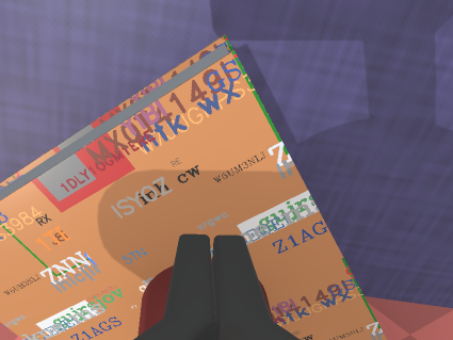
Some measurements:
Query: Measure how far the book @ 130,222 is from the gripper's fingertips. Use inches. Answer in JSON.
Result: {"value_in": 1.9}
